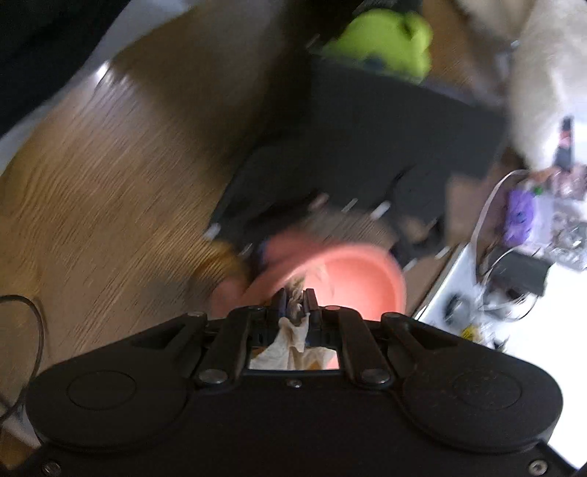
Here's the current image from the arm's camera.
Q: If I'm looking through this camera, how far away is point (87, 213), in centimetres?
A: Maybe 16.8 cm.
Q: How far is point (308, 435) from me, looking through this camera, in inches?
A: Depth: 1.5 in.
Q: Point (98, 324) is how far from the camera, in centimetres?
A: Maybe 18.7 cm.
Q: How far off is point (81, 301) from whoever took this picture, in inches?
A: It's about 6.9 in away.
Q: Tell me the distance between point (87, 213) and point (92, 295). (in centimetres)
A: About 7.1 cm, straight-line.
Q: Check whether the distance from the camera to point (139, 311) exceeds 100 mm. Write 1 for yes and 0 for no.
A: 1
